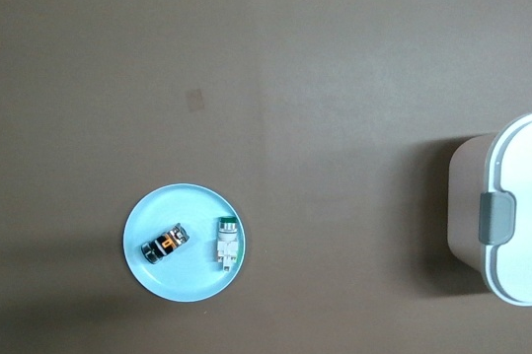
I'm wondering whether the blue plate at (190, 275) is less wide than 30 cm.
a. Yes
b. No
a
